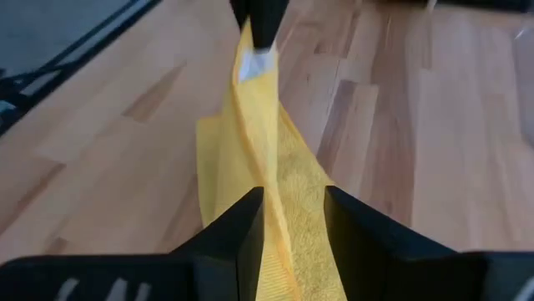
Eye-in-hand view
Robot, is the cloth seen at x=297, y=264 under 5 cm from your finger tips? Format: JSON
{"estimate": false}

